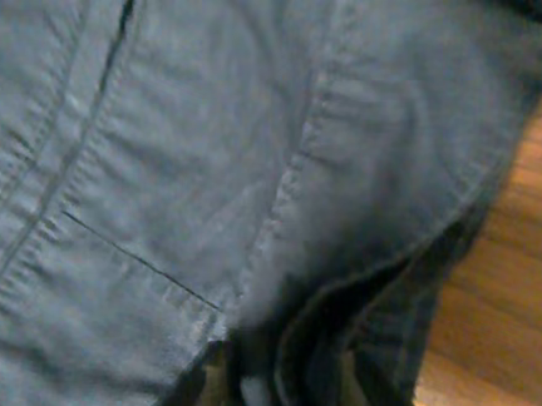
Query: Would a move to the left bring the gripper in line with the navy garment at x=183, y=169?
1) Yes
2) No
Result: 1) Yes
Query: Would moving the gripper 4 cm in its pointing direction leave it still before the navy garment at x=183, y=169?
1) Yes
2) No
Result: 1) Yes
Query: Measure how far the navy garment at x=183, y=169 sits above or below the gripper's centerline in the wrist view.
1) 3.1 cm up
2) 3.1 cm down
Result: 1) 3.1 cm up
